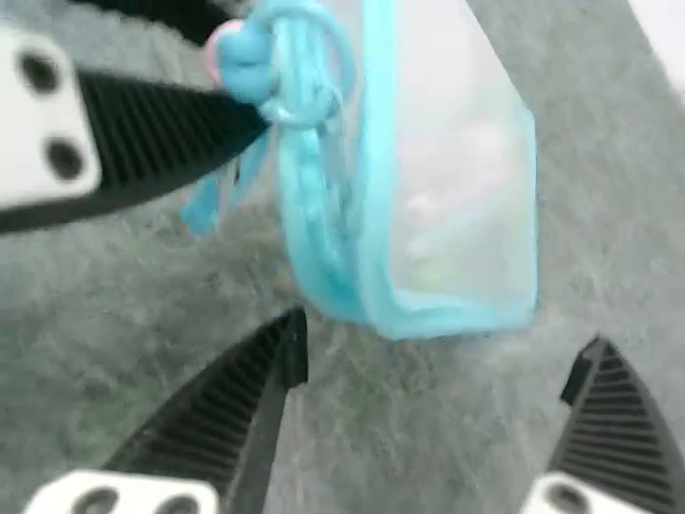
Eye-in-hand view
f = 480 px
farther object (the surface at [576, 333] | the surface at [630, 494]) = The surface at [576, 333]
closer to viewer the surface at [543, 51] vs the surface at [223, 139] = The surface at [223, 139]
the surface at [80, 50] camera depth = 22.2 cm
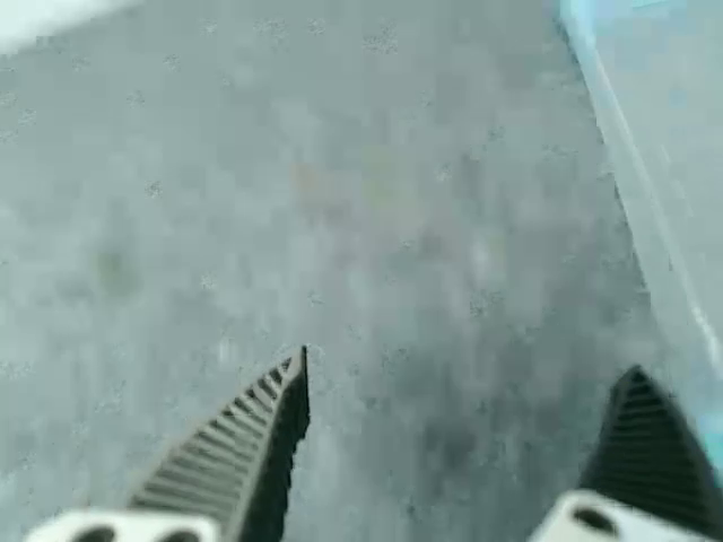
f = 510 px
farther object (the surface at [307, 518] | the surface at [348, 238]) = The surface at [348, 238]
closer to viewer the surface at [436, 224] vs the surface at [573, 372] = The surface at [573, 372]
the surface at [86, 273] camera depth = 23.2 cm
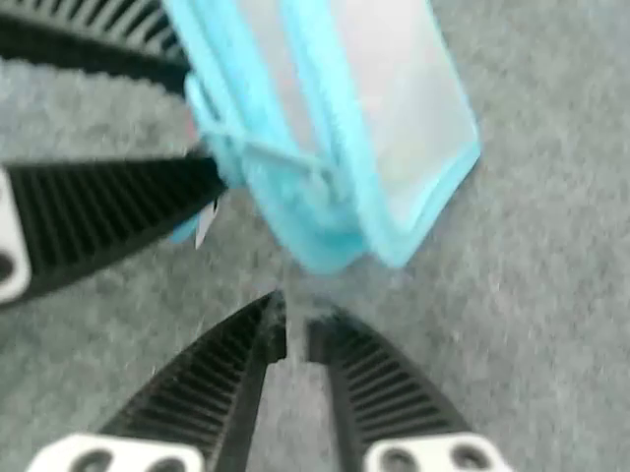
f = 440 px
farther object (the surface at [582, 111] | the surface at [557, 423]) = The surface at [582, 111]
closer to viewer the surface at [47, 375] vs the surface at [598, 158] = The surface at [47, 375]
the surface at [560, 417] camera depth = 26.0 cm
